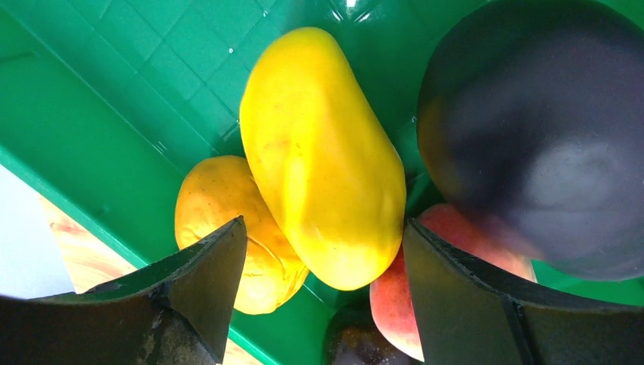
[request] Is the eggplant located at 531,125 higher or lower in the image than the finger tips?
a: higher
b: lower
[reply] a
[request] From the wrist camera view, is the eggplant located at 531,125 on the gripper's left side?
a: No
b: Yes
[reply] a
